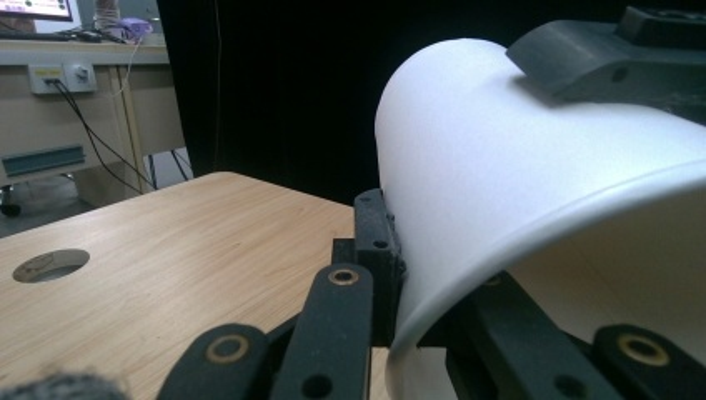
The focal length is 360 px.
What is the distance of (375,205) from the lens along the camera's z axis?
0.103 m

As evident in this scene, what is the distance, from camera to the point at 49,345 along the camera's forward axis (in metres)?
0.224

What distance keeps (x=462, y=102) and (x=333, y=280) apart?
5.3 cm

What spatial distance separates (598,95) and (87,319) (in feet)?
1.008

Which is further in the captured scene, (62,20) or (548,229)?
(62,20)

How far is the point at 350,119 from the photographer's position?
3.480 feet

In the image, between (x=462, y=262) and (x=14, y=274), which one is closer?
(x=462, y=262)

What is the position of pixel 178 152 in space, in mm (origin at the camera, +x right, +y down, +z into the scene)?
(-804, -220, 1659)

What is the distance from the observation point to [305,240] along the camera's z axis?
1.175 feet

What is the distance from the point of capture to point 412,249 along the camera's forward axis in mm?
78

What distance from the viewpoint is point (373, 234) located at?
85 mm

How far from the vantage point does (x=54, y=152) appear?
119.3cm

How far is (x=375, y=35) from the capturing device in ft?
3.041

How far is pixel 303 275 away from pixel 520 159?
26.1cm

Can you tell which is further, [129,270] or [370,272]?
[129,270]

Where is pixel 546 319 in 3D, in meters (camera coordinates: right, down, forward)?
(0.033, 0.020, 0.061)

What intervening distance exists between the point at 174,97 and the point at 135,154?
27.6 cm

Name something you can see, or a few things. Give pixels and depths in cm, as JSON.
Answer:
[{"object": "cup", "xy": [517, 167], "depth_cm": 6.2}]
